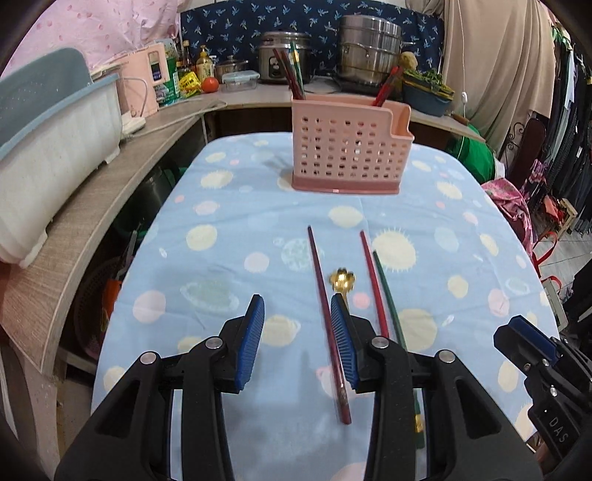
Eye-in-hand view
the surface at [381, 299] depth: 0.232 m
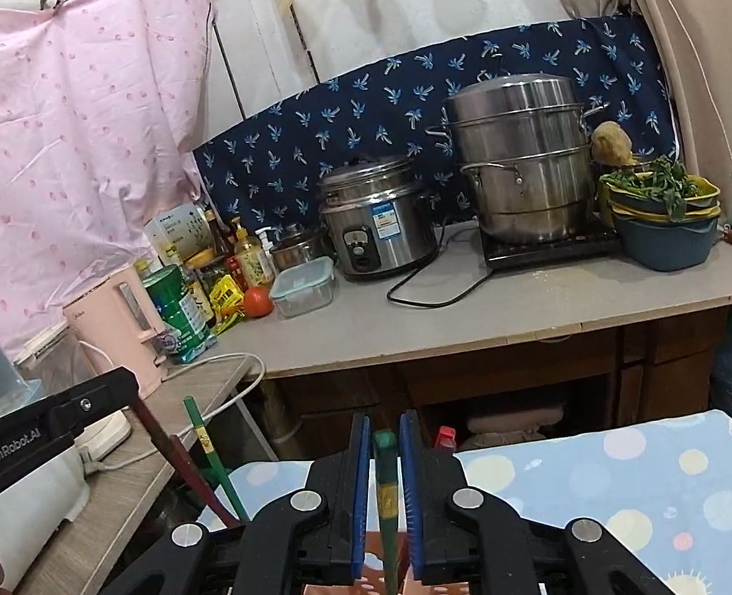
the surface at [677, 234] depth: 0.479 m
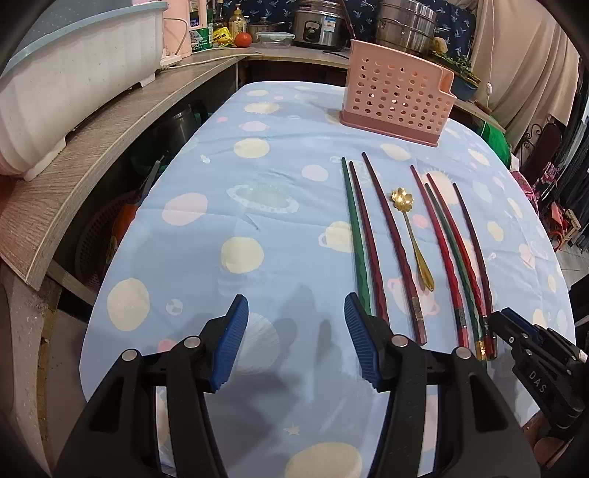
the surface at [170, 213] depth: 0.200 m
